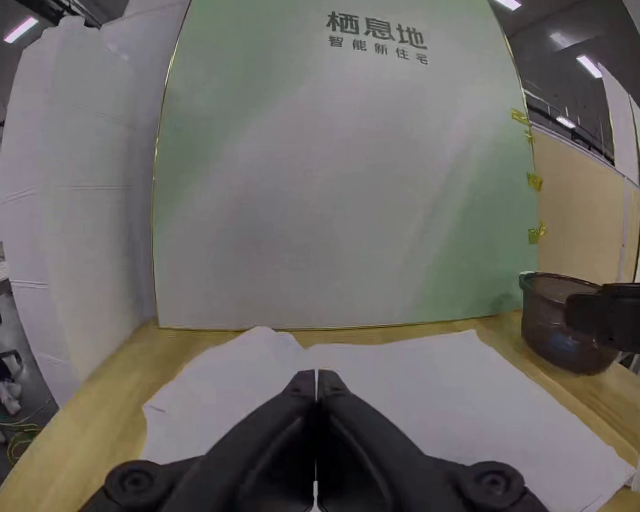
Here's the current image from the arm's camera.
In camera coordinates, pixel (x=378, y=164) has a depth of 0.585 metres.
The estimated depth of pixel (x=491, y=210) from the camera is 0.649 metres.
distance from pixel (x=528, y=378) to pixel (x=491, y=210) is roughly 0.476 metres
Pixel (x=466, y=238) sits 0.643 metres from the camera.
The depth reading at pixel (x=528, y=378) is 0.362 metres.
